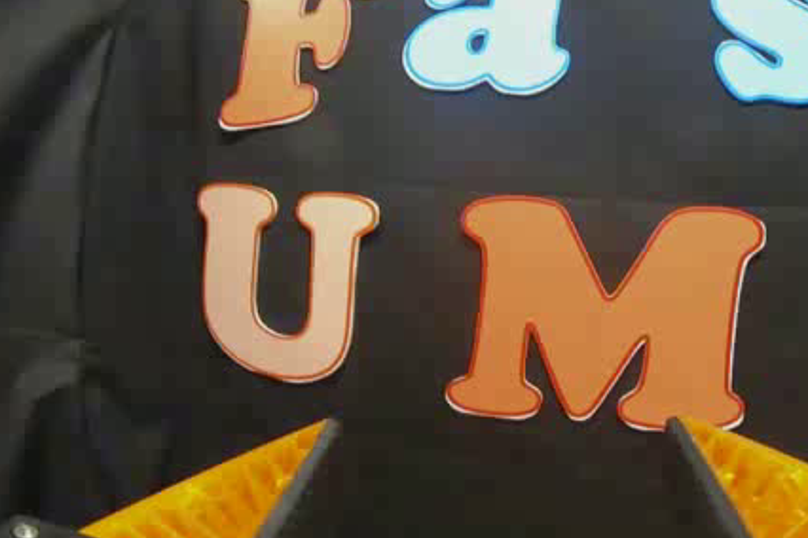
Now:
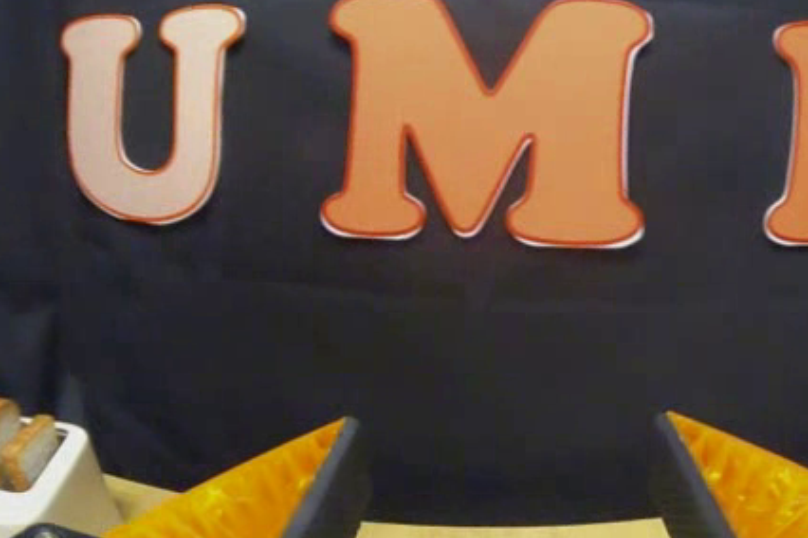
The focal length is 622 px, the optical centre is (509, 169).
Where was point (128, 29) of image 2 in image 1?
[265, 203]
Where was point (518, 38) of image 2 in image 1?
[638, 248]
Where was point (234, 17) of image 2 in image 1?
[369, 210]
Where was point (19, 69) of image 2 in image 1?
[152, 212]
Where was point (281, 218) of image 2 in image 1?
[407, 390]
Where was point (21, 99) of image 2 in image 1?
[150, 237]
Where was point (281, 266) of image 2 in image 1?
[404, 425]
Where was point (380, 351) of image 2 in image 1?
[489, 512]
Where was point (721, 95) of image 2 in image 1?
out of view
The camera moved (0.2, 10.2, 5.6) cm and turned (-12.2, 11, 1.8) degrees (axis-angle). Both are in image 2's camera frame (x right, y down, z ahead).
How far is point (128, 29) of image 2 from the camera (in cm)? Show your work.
Match in image 1: (265, 203)
Lens distortion: too large to triangulate
Depth: about 68.9 cm
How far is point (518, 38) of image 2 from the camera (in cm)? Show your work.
Match in image 1: (638, 248)
Lens distortion: too large to triangulate
Depth: about 67.3 cm
